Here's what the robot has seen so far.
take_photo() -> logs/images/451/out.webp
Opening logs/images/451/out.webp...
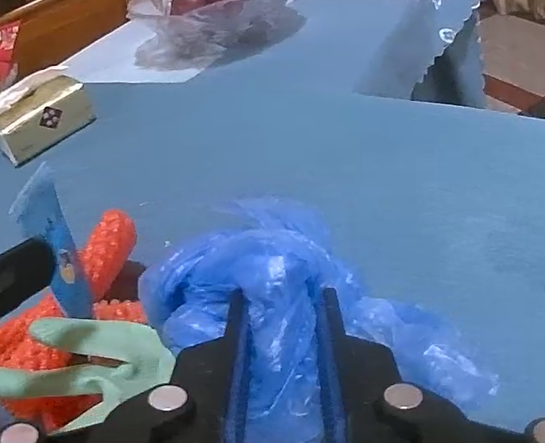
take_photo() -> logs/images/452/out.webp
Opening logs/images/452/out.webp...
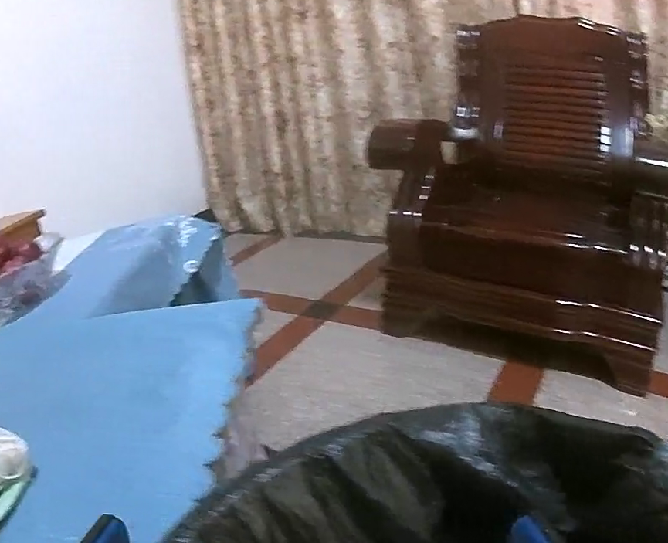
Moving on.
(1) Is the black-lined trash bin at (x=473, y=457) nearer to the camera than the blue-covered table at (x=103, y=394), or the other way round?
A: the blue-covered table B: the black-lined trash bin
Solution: B
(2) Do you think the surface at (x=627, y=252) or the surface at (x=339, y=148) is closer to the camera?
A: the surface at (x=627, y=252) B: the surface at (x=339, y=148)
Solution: A
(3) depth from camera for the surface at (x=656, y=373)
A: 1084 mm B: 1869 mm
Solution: A
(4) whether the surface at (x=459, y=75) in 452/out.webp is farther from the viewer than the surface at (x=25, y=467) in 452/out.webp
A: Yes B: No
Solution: A
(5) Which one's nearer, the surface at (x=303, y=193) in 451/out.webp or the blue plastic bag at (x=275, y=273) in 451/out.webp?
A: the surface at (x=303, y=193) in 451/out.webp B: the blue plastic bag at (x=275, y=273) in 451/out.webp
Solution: B
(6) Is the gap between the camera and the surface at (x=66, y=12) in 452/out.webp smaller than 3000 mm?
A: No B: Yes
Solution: B
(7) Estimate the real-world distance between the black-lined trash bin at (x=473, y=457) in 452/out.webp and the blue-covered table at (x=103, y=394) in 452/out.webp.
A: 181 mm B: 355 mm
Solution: B
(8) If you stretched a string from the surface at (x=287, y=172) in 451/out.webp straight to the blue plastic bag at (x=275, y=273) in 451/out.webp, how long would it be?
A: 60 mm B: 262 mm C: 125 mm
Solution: B
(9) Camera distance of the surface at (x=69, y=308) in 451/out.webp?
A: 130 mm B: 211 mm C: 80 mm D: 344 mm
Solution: B
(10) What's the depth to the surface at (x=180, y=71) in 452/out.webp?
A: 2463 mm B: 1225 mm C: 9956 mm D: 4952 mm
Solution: A
